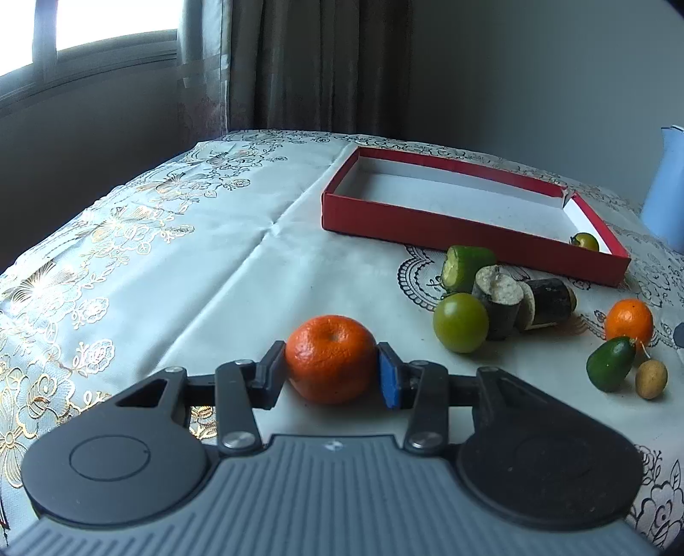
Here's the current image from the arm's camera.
Prompt: Quick one: tapping the green round fruit at (459, 319) to move it farther from the tangerine at (331, 356). right or left side, as seen in the image?
a) right
b) left
Response: b

Prompt: Numbering them 1 and 2 from the left in this photo, which gets number 1, the tangerine at (331, 356) or the green round fruit at (459, 319)?
a) the green round fruit
b) the tangerine
Response: b

